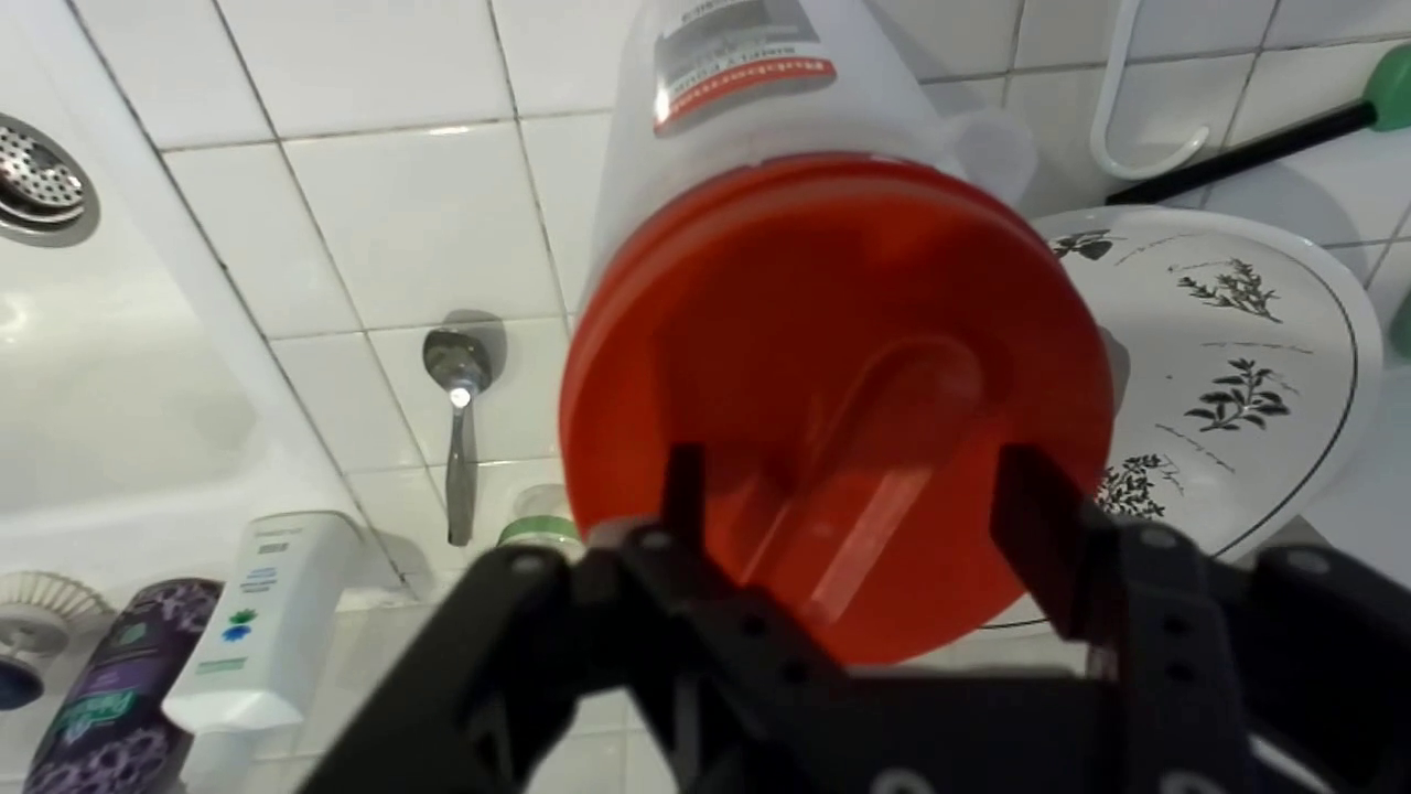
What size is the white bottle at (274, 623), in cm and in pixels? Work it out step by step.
Real size ≈ 14.3 cm
Opposite edges: (223, 731), (328, 512)
Apparent size = √((328 − 223)² + (731 − 512)²) = 243 px
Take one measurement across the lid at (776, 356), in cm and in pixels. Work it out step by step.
Real size ≈ 8.9 cm
Opposite edges: (608, 269), (993, 468)
Apparent size = √((993 − 608)² + (468 − 269)²) = 433 px
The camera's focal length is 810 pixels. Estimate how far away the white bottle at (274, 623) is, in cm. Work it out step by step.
Depth = focal length × real size / apparent size = 810 × 14.3 / 243 = 47.7 cm
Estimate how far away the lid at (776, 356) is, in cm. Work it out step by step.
Depth = focal length × real size / apparent size = 810 × 8.9 / 433 = 16.6 cm
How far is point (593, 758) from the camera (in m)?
0.714
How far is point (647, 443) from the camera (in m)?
0.164
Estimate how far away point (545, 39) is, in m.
0.346
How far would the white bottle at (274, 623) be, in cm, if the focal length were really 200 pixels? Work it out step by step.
Depth = focal length × real size / apparent size = 200 × 14.3 / 243 = 11.8 cm
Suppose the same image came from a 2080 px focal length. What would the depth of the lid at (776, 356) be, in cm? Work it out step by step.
Depth = focal length × real size / apparent size = 2080 × 8.9 / 433 = 42.8 cm
